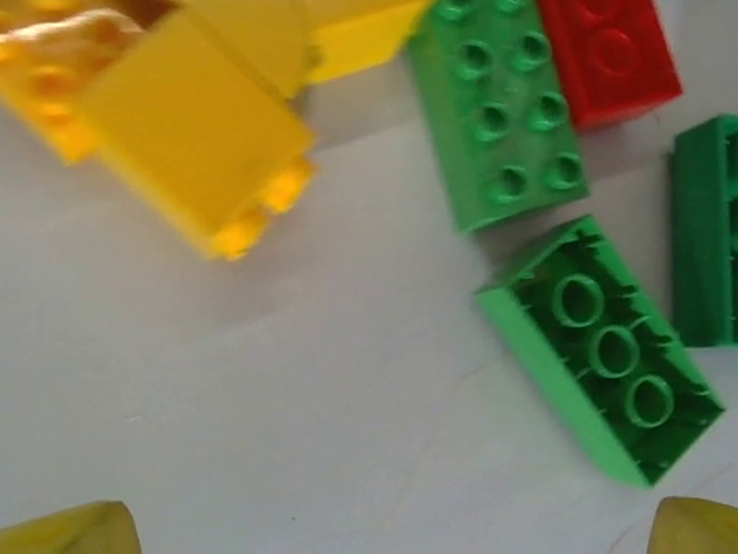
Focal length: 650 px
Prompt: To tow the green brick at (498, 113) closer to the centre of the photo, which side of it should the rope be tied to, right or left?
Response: left

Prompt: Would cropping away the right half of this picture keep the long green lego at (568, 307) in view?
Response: no

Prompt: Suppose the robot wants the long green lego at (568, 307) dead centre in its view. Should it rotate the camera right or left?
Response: right

